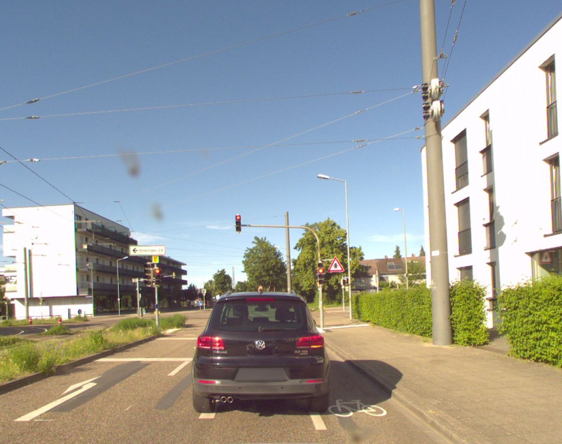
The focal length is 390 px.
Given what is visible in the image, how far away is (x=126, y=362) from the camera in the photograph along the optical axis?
9044 mm

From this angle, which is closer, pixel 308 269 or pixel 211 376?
pixel 211 376

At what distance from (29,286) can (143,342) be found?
5219cm

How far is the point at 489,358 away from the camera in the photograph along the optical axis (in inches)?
316

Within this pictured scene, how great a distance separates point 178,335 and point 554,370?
1363cm

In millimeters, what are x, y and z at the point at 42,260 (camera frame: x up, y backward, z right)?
(-5493, -55426, -34881)

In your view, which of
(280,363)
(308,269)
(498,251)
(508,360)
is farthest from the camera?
(308,269)

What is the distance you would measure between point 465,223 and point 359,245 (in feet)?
112

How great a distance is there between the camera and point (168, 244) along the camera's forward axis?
64.4 ft

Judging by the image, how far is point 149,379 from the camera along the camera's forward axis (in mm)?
6932

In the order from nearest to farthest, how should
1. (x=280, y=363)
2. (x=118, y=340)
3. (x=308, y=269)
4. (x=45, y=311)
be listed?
(x=280, y=363) → (x=118, y=340) → (x=308, y=269) → (x=45, y=311)

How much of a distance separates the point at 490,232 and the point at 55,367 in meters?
15.2

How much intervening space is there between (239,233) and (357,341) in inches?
378

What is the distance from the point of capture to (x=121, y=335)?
13.9m

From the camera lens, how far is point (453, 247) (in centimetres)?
1832

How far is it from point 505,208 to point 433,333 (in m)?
6.41

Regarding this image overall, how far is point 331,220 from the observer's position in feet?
172

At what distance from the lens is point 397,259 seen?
76027 millimetres

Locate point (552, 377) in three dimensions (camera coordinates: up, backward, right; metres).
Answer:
(-2.43, -6.05, 4.28)

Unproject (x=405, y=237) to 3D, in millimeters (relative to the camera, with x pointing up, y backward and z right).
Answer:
(-1373, -32127, 9885)

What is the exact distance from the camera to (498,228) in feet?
49.1

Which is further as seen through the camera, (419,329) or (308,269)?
(308,269)

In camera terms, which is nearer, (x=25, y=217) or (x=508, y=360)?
(x=508, y=360)
